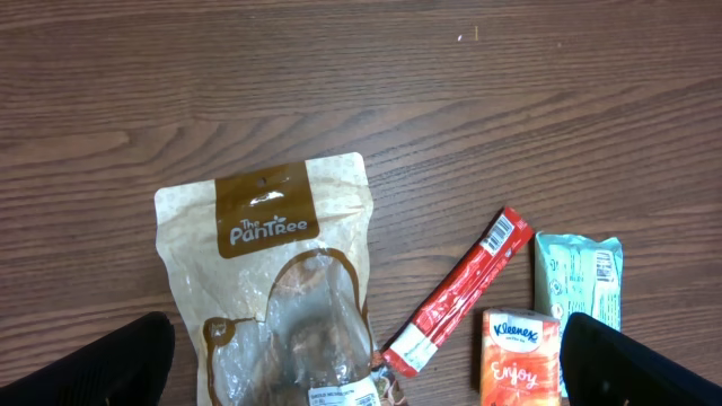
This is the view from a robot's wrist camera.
Which is closer: pixel (237,253), pixel (524,246)?
pixel (237,253)

Please report the distance between the lens and pixel (263,70). Roughly is fine.
29 centimetres

What's the range from the camera to pixel (659,314)? Roughly is fine.
33 centimetres

depth of pixel (486,314)
Roughly is fine.
28 centimetres

